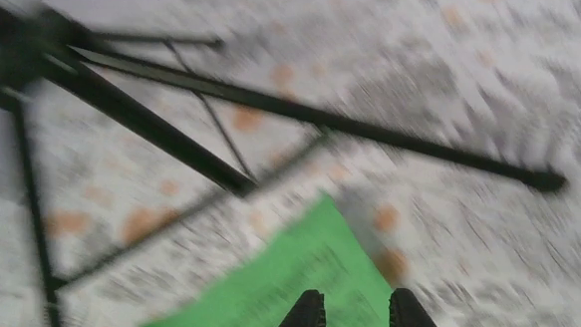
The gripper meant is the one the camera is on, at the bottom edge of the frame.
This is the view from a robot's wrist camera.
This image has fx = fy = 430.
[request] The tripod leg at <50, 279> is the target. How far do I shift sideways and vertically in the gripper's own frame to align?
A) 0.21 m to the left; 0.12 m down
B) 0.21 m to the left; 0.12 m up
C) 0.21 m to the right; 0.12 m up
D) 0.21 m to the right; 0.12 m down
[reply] A
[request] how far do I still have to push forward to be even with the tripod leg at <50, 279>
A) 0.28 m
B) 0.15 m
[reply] B
